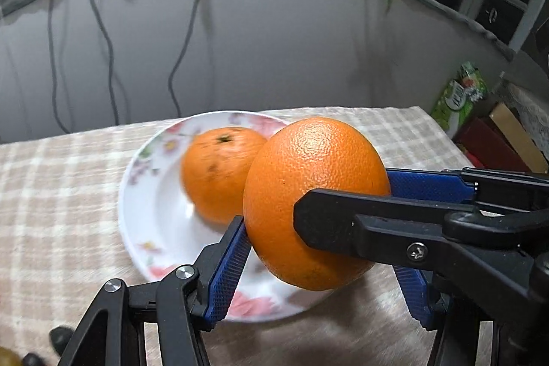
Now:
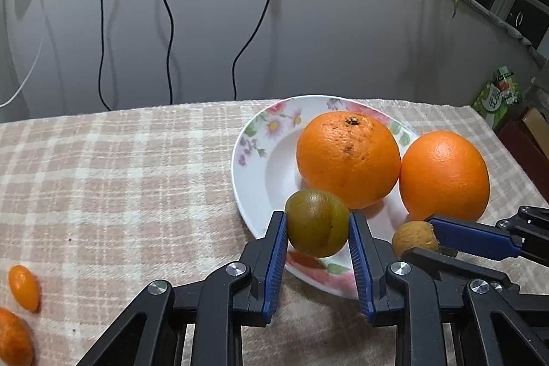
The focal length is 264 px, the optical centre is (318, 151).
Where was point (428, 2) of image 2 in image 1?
[372, 1]
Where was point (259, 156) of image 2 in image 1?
[152, 175]
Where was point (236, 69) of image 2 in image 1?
[174, 86]
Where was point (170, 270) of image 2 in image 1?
[83, 276]
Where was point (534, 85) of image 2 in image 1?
[504, 80]
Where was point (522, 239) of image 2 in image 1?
moved
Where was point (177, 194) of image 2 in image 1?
[93, 211]
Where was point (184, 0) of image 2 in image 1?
[123, 24]
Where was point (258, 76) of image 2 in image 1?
[199, 91]
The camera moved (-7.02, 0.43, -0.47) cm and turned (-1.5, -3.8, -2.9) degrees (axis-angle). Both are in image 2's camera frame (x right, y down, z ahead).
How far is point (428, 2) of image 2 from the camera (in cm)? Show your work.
In image 1: (372, 1)
Lens distortion: too large to triangulate
Estimated depth: about 43.0 cm
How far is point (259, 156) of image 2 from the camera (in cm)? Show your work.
In image 1: (152, 175)
Lens distortion: too large to triangulate
Estimated depth: about 17.8 cm
